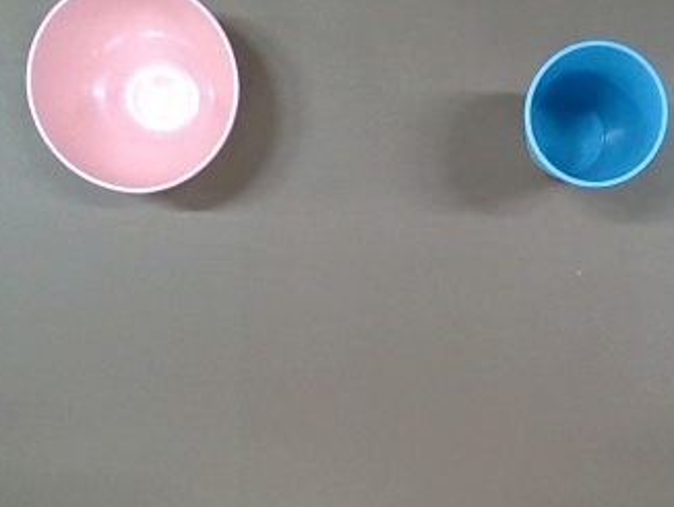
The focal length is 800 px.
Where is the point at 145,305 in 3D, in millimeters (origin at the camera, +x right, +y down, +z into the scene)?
(-136, 39, 598)

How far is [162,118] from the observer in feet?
1.915

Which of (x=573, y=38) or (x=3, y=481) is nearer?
(x=573, y=38)

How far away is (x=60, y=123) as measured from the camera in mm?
561

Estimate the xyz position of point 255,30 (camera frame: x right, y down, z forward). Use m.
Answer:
(-0.055, -0.154, 0.585)

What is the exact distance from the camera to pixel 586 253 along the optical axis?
0.560 m

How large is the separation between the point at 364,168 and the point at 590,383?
0.737 ft

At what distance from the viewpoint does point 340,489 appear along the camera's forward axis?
22.94 inches

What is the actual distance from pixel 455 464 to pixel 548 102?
26.6 centimetres

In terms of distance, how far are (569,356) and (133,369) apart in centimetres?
31.8

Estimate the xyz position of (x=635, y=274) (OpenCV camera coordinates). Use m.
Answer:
(0.215, 0.014, 0.555)

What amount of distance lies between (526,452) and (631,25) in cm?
31.2

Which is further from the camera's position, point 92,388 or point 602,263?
point 92,388

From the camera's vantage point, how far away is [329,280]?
0.581 meters

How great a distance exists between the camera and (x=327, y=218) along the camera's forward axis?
1.906 feet

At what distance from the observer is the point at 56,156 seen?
1.981 feet

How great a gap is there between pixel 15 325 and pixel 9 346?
16 mm

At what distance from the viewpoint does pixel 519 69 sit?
56.3cm

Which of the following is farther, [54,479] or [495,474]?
[54,479]

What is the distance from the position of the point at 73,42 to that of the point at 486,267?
1.029ft

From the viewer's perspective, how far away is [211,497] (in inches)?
23.40
